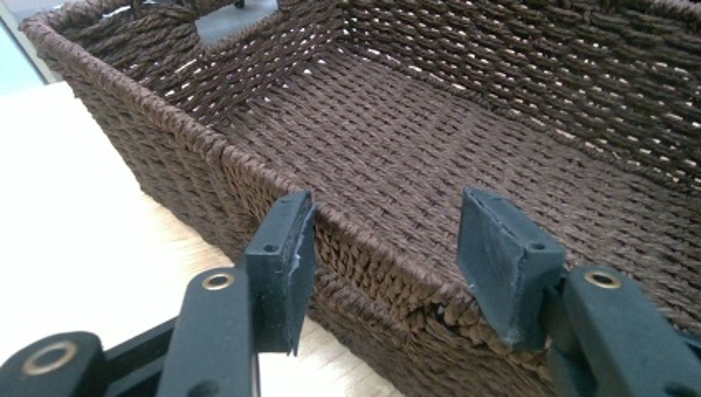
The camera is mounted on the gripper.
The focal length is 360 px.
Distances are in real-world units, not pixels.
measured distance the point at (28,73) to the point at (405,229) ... 148 centimeters
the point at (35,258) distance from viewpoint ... 23 centimeters
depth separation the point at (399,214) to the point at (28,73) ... 91 centimeters
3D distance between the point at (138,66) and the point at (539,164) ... 30 centimeters
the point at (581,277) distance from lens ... 7 centimeters
